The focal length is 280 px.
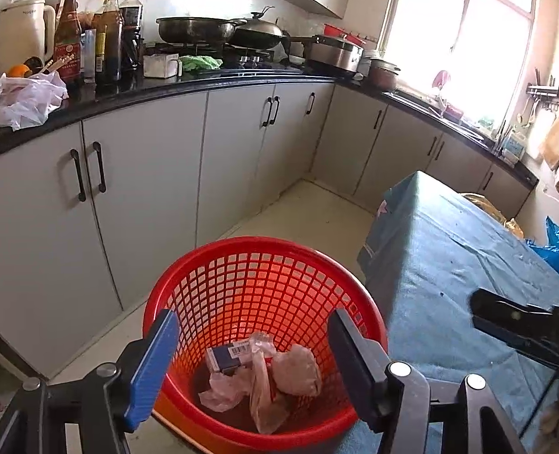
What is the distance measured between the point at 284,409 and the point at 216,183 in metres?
0.858

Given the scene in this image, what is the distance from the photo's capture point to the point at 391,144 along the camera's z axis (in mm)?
1581

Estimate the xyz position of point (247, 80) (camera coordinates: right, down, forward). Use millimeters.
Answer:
(-98, -493, 836)

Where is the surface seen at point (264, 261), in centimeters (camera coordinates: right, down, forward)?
(-1.6, 3.7, 29.9)

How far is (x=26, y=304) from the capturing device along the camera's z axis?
44.4cm

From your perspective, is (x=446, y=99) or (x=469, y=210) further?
(x=446, y=99)

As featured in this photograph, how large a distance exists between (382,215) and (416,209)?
0.341 meters

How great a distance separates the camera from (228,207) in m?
1.181

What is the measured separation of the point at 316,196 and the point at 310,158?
0.256 metres

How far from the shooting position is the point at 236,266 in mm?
294

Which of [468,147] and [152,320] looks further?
[468,147]

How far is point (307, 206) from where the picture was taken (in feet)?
5.608

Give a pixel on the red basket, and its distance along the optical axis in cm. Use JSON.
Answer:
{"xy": [184, 276], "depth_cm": 24.1}

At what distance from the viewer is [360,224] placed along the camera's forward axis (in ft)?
5.610

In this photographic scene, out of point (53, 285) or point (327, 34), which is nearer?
point (53, 285)

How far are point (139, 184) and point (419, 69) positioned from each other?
6.974 feet

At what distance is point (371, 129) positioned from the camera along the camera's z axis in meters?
1.605

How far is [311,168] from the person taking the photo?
194.1cm
